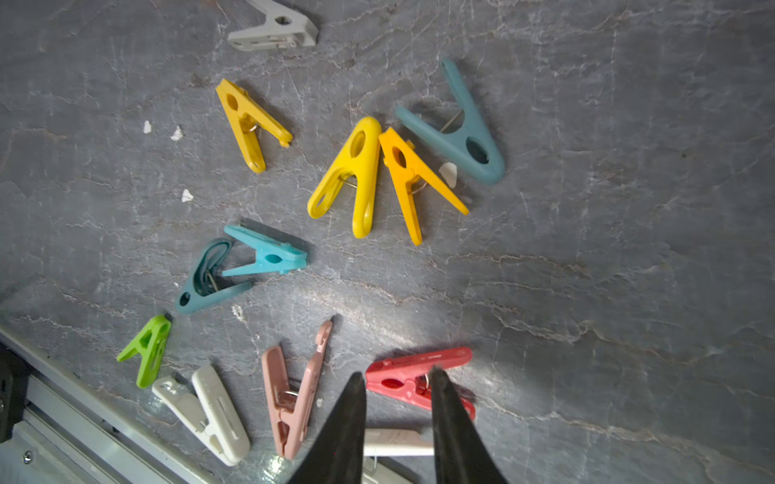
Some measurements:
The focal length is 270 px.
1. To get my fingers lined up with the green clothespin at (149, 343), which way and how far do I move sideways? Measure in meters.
0.17 meters to the left
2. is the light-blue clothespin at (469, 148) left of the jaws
no
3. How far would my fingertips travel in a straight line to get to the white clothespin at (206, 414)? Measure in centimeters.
17 centimeters
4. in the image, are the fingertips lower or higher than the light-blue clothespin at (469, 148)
lower
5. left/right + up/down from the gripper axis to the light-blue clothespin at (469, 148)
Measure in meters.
0.03 meters to the right, 0.06 meters up
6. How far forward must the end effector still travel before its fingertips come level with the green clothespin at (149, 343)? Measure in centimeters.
7 centimeters
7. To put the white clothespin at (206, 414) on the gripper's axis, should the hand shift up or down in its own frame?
down
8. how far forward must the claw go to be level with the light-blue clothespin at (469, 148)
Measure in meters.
0.07 meters
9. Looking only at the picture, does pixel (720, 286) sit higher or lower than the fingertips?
higher
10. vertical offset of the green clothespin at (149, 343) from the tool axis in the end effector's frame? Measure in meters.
0.06 meters down
